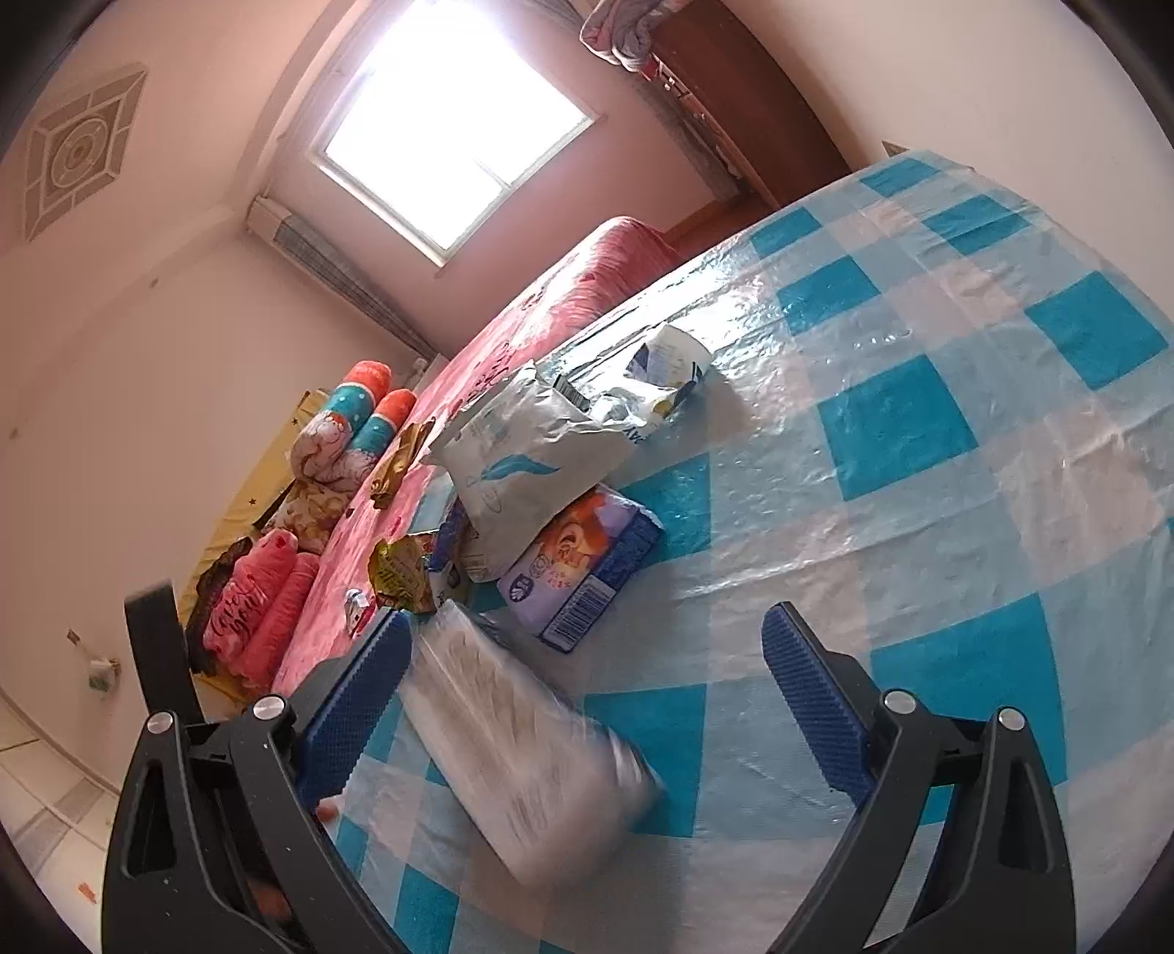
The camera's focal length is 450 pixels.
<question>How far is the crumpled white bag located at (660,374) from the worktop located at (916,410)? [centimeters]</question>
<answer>13.9 cm</answer>
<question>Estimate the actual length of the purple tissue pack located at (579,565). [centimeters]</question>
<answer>7.2 cm</answer>
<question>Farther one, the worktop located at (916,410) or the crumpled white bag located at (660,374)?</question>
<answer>The crumpled white bag</answer>
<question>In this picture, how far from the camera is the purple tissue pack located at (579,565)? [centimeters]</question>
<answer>18.9 cm</answer>
